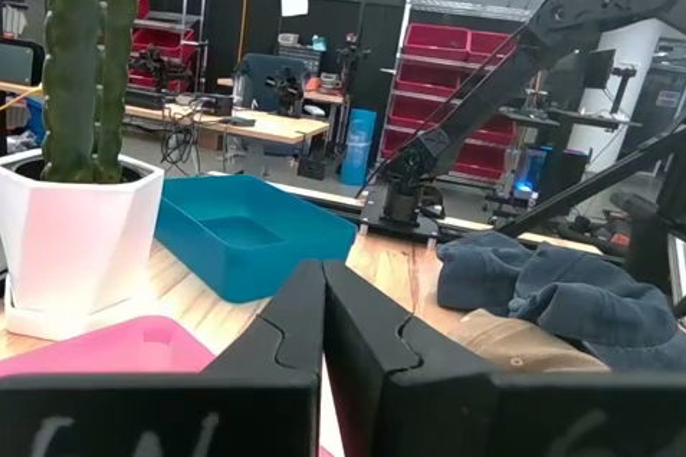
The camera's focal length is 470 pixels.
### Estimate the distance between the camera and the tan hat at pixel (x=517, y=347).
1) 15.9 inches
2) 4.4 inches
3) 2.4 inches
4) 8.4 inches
1) 15.9 inches

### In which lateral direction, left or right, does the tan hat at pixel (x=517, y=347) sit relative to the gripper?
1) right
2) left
1) right

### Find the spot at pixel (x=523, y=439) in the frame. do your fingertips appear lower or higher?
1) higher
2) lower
1) higher

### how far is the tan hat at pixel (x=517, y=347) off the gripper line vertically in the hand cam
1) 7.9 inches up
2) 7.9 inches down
2) 7.9 inches down

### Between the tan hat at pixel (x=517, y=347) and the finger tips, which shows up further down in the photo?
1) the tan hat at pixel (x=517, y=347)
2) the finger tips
1) the tan hat at pixel (x=517, y=347)

